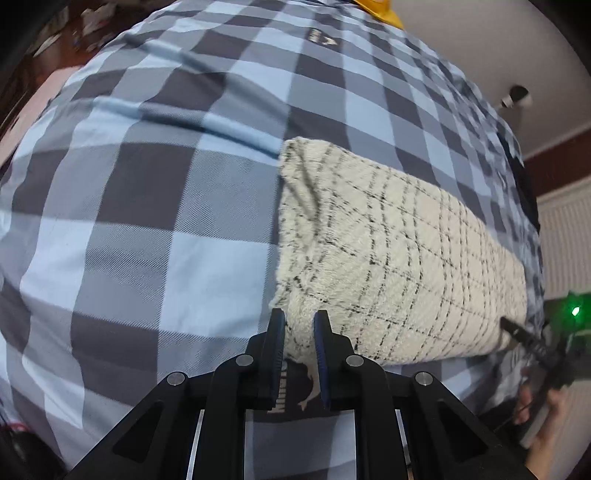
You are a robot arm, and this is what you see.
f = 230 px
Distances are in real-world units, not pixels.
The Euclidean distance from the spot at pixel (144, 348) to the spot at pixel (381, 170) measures 24 centimeters.
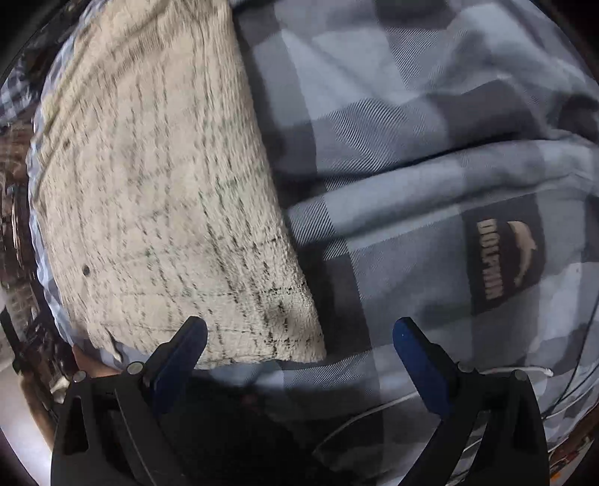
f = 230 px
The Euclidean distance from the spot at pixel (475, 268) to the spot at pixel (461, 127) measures 8 centimeters.
